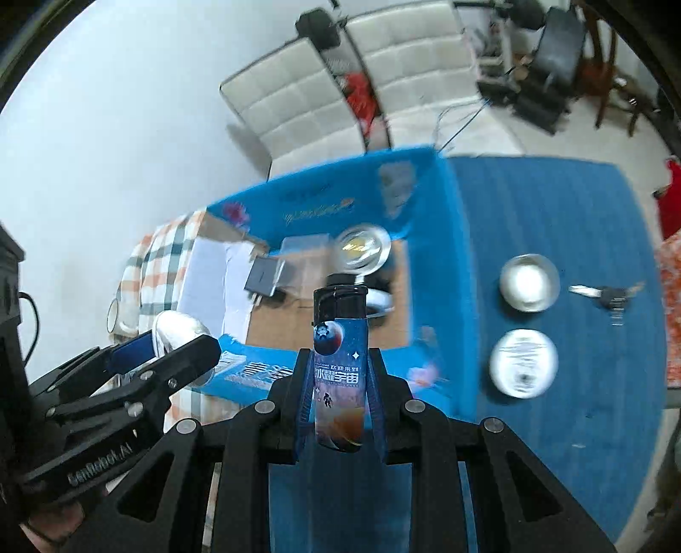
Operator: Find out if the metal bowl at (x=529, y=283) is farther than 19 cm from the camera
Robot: yes
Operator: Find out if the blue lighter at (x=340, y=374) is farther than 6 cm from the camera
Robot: yes
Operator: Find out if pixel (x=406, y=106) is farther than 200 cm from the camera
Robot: no
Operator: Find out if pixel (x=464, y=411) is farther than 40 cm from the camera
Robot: no
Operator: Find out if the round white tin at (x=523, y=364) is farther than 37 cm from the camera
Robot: no
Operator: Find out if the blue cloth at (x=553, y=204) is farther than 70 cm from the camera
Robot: no
